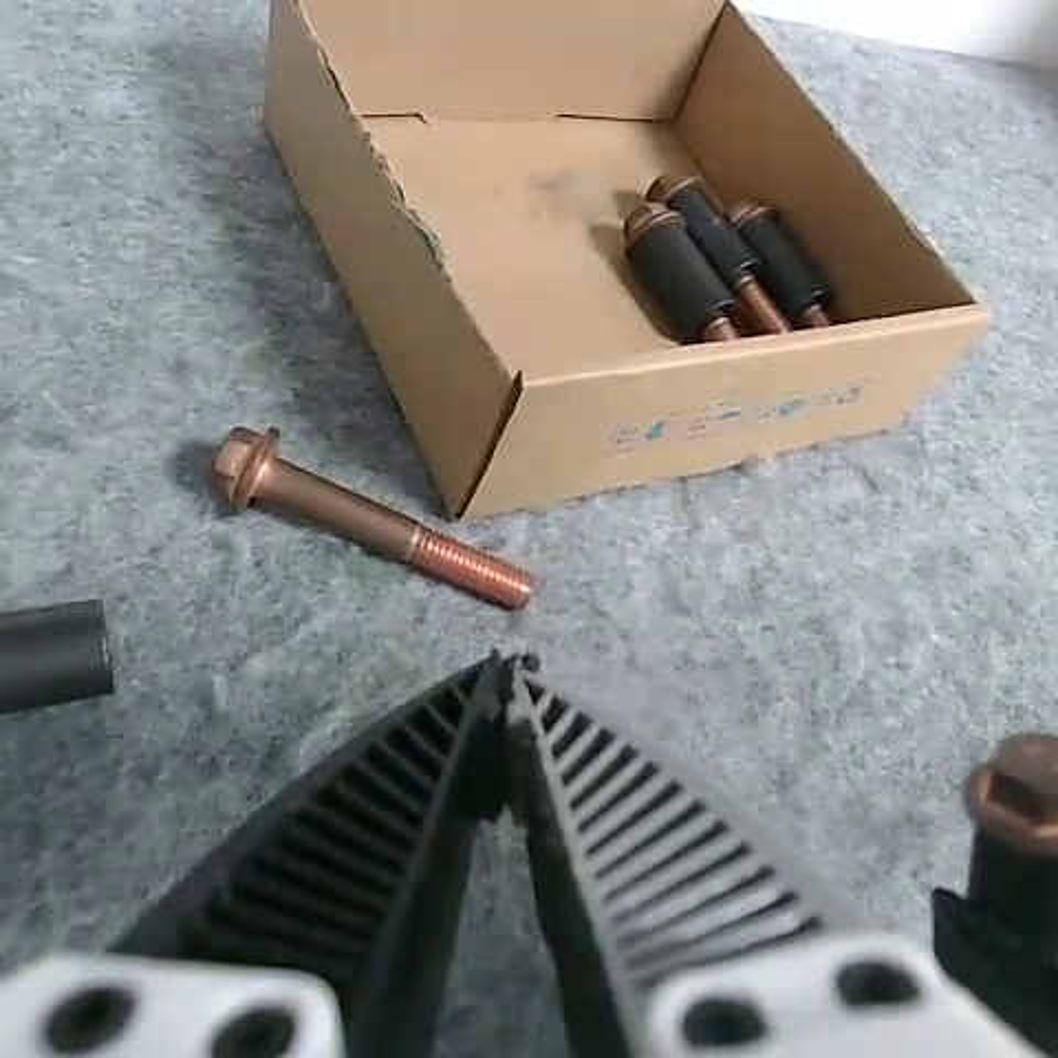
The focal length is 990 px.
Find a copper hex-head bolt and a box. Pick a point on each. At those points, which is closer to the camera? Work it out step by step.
Copper hex-head bolt: at (1041, 805), depth ≈ 13.3 cm
Box: at (468, 144), depth ≈ 31.9 cm
Depths: 13.3 < 31.9
Answer: copper hex-head bolt
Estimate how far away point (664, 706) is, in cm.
22.6
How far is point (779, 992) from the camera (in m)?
0.072
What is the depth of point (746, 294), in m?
0.305
